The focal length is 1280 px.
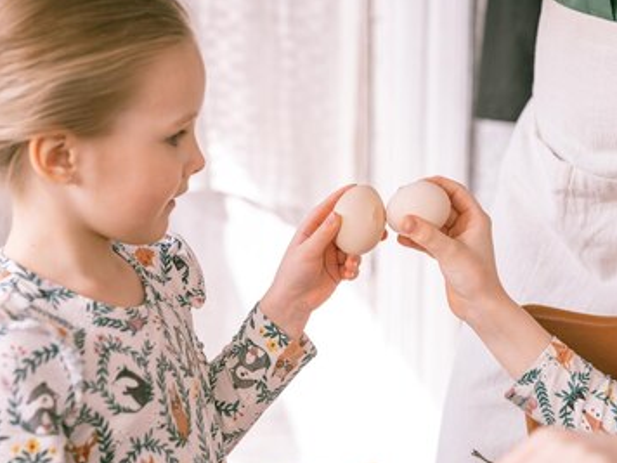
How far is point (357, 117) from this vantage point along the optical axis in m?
2.51

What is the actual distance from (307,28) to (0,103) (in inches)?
54.1

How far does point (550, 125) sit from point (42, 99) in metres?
0.70

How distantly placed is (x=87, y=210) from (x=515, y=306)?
448 millimetres

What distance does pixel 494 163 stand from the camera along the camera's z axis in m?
2.49

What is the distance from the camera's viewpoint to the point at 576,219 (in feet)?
5.00

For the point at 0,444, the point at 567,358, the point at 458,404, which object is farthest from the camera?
the point at 458,404

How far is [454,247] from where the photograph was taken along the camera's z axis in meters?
1.31

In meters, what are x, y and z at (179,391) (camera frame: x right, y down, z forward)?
(-0.12, 0.15, 1.21)

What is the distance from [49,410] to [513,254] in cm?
70

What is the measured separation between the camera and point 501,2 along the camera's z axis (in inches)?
88.3

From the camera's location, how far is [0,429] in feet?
3.43

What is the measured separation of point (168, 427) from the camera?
1.18 meters

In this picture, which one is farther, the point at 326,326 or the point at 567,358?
the point at 326,326

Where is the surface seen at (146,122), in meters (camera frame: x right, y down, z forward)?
(-0.14, -0.10, 1.14)

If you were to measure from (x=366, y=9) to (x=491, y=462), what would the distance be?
1.22 meters

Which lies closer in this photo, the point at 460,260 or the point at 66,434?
the point at 66,434

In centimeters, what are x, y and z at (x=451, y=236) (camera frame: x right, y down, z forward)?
(16, 1, 139)

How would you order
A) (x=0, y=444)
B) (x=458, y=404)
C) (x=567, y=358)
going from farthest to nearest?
(x=458, y=404), (x=567, y=358), (x=0, y=444)

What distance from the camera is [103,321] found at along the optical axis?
3.79 ft

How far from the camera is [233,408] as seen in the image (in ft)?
4.44

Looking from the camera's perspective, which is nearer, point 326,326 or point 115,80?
point 115,80

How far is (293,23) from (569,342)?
123cm
